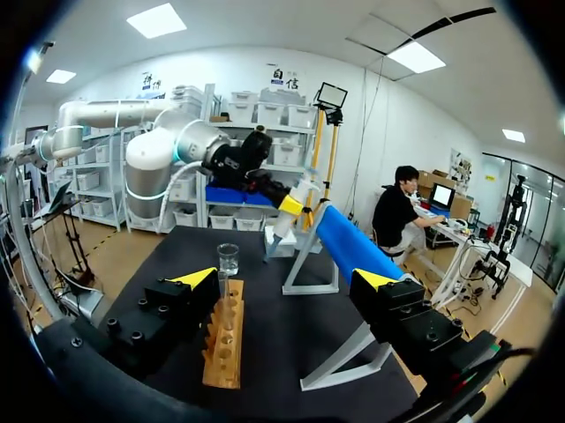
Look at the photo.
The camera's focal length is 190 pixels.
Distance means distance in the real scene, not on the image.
d(the point at [430, 156], the point at [427, 285]): 2.46 meters
measured depth of the point at [427, 285]: 1.52 meters
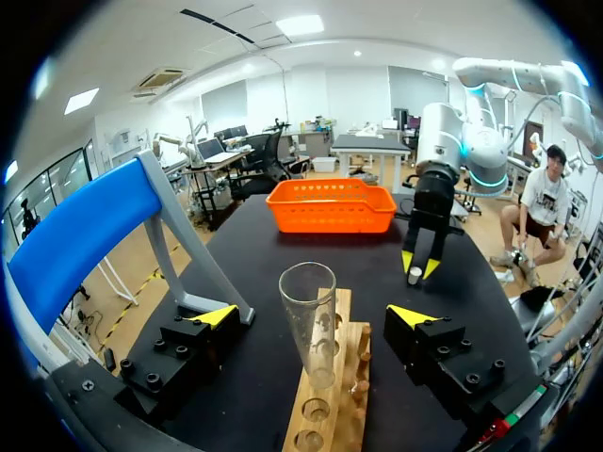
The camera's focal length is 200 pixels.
d(the point at [379, 234], the stopper at [415, 274]): 0.16 meters
measured depth of the stopper at [415, 274]: 0.30 meters
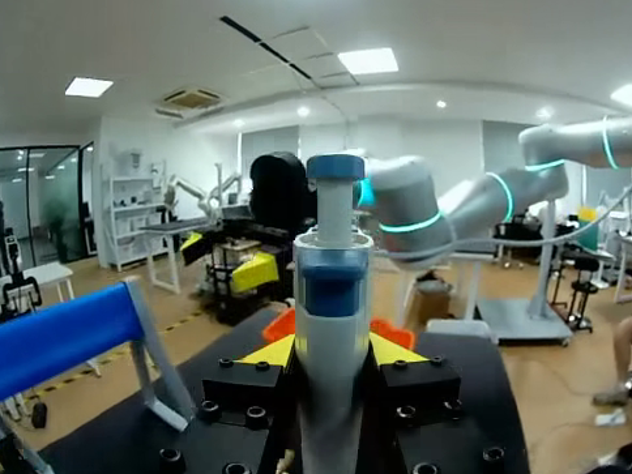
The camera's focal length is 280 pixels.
d(the point at [253, 112], the point at [345, 287]): 4.97 meters
measured depth of the point at [316, 79]: 3.29 meters
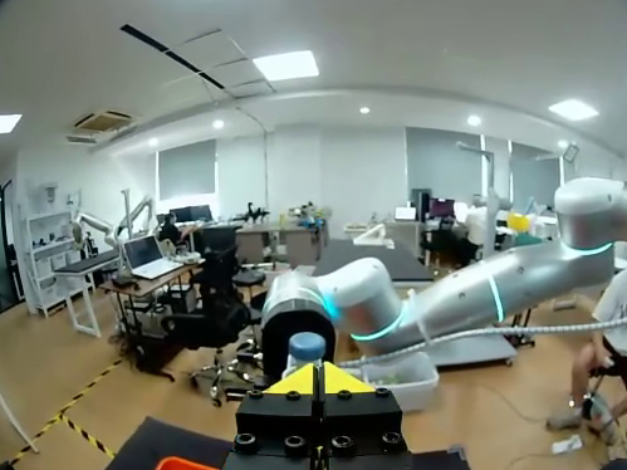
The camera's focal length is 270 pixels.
d(the point at [186, 181], the point at [156, 189]): 0.89 meters
measured depth of the point at [405, 123]: 4.33 meters
